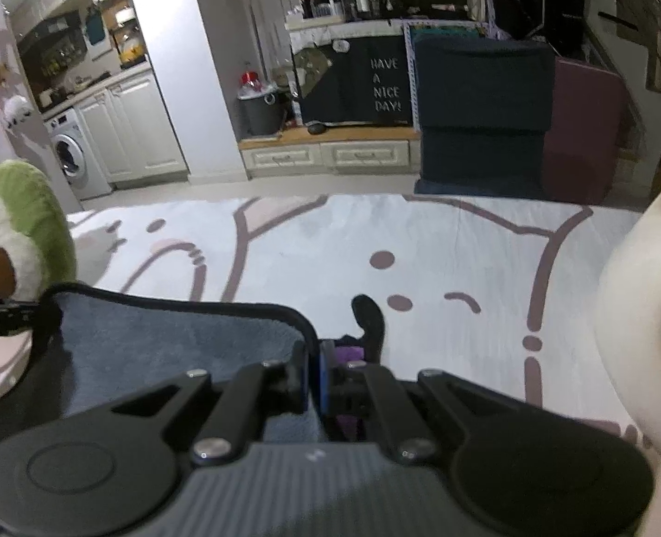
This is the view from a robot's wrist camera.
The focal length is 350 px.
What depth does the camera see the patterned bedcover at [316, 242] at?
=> 0.29 m.
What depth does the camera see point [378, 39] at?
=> 1.42 m.
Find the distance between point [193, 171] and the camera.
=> 2.11 m.
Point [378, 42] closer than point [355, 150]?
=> Yes.
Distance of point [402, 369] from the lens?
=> 0.19 m.
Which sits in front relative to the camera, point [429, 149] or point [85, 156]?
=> Point [429, 149].
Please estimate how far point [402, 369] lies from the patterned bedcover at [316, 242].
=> 0.14 m.
